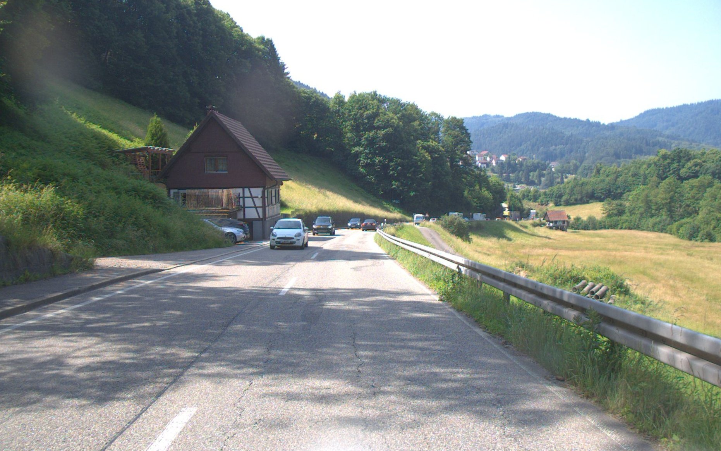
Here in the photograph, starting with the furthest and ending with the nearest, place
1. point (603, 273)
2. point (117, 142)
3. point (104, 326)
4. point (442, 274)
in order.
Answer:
point (603, 273)
point (117, 142)
point (442, 274)
point (104, 326)

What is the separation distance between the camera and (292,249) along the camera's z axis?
101ft

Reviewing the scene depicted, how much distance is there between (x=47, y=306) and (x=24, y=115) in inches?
1020

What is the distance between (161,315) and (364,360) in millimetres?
4523

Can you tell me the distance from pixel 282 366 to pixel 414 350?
67.5 inches

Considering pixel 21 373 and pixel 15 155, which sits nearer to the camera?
pixel 21 373

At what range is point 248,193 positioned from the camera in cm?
4331

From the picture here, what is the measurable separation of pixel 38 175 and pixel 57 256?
36.6 feet

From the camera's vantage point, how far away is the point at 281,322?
946 cm

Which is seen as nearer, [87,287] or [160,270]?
[87,287]

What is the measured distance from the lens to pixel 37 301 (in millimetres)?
10885

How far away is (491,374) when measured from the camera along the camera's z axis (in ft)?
21.1

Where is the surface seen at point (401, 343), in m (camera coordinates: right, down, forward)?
(0.52, 1.43, 7.96)

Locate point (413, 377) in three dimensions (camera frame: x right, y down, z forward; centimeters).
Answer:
(53, 145, 627)

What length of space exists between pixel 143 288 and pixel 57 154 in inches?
746

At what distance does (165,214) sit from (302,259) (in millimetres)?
9774

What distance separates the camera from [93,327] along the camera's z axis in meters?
8.95

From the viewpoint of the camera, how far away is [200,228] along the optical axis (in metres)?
31.0

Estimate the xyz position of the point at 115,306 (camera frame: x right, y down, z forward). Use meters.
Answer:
(-4.32, 1.36, 11.07)

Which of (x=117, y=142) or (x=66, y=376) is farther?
(x=117, y=142)

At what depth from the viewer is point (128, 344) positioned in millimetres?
7749

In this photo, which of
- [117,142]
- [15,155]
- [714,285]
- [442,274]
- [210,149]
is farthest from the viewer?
[714,285]

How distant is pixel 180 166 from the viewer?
142ft
